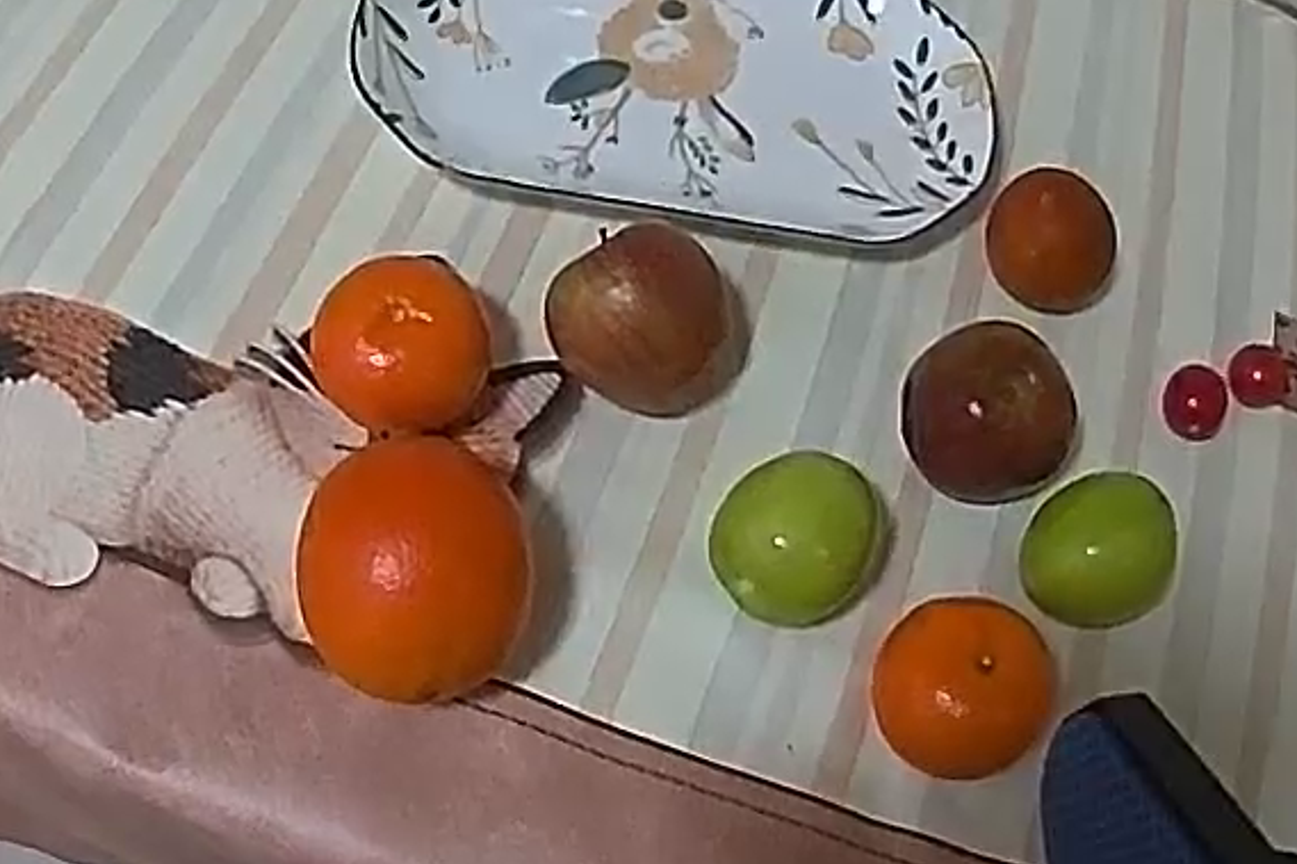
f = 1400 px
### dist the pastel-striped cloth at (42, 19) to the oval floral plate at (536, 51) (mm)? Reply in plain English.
~229 millimetres

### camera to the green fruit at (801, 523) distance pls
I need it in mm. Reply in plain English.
The green fruit at (801, 523) sits about 447 millimetres away.

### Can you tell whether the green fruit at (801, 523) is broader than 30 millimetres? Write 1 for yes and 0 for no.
1

